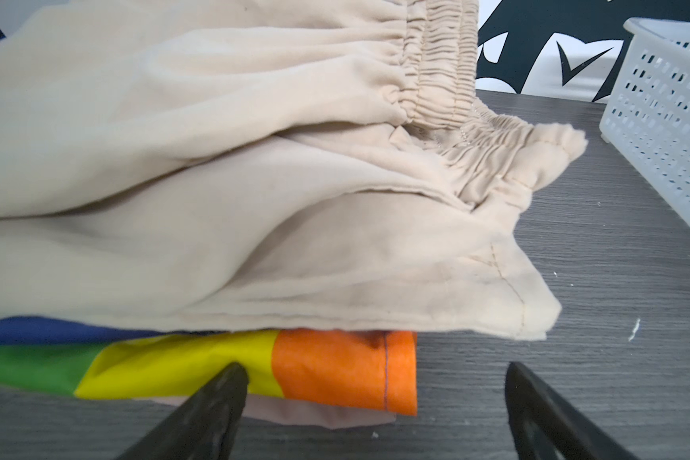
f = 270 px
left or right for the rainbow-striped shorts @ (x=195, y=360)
left
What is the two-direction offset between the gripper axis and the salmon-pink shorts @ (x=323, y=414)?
left by 2.3 cm, down by 5.5 cm
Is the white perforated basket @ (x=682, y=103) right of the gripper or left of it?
right
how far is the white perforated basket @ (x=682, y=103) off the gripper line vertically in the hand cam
up by 7.4 cm
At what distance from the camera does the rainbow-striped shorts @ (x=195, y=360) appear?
approx. 8.7 cm
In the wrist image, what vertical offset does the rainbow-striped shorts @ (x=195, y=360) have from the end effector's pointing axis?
up by 1.2 cm
